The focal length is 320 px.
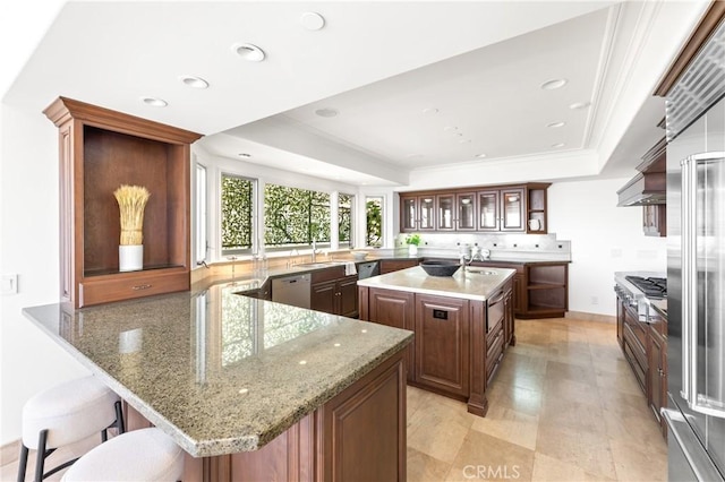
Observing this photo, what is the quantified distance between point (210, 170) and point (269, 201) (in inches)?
40.4

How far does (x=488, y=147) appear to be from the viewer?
4.44 meters

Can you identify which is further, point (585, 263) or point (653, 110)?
point (585, 263)

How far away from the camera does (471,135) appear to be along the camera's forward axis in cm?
387

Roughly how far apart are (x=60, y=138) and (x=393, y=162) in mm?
4234

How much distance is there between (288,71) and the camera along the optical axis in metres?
1.62

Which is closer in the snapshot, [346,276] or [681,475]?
[681,475]

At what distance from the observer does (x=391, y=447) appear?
1.39 metres

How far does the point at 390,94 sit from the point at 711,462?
109 inches

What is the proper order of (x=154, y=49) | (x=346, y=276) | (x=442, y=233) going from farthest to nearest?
1. (x=442, y=233)
2. (x=346, y=276)
3. (x=154, y=49)

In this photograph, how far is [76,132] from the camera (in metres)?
1.87

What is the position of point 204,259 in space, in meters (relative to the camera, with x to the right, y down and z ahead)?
(-1.74, 0.21, 3.50)

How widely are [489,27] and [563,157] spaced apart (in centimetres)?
421

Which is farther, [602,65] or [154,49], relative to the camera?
[602,65]

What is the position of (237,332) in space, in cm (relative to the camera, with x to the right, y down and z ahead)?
(-59, 43, 150)

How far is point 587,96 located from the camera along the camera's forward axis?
276 centimetres

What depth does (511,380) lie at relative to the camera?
3.01 metres

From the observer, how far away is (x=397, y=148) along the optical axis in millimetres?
4539

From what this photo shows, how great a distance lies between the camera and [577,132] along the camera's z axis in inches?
149

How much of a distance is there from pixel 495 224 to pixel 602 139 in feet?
6.89

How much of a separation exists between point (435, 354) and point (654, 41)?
8.12ft

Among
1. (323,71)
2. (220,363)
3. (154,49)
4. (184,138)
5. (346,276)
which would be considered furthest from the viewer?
(346,276)

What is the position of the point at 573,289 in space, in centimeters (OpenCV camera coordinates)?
(350, 80, 526)
